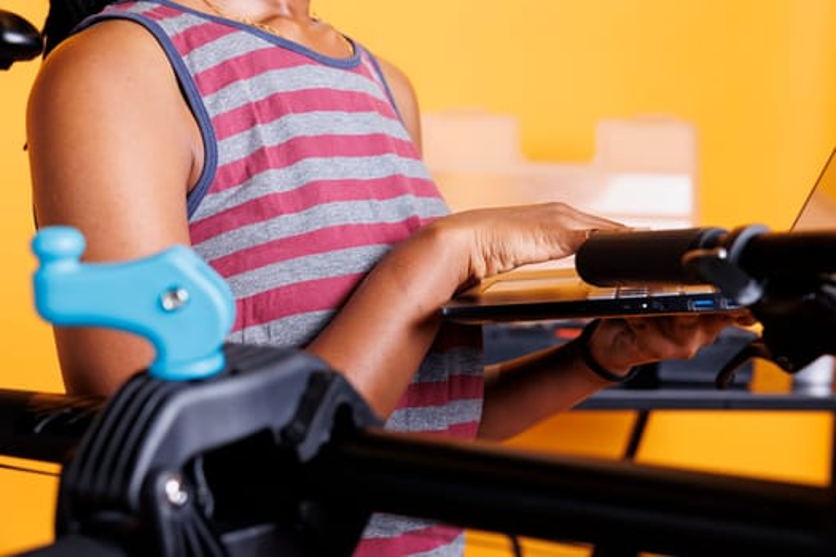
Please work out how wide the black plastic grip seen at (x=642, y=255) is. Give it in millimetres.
31
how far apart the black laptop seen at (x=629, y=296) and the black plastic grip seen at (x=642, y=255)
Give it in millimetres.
143
